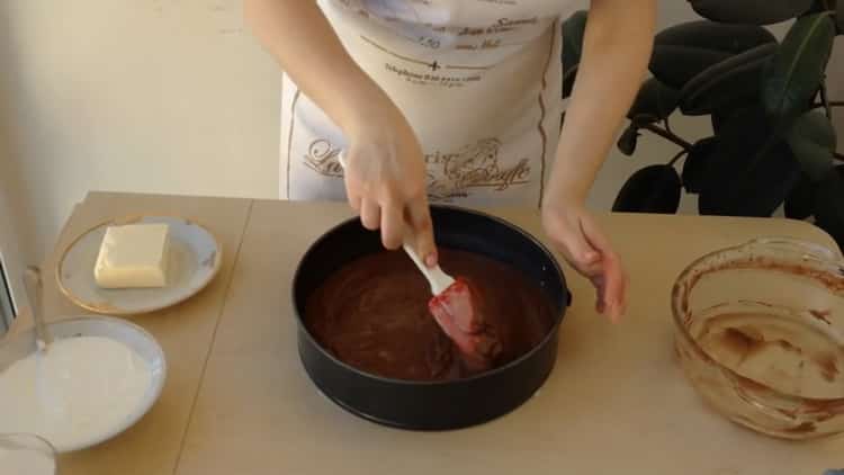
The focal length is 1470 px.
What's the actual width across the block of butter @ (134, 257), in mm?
82 millimeters.
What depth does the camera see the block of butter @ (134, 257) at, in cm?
144.6 centimeters.
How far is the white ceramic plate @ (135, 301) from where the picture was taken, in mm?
1437 millimeters.
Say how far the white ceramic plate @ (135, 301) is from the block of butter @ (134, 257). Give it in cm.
4.4 centimeters.
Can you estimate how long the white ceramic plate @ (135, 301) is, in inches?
6.5 inches.
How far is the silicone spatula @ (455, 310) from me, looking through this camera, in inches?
53.7 inches.
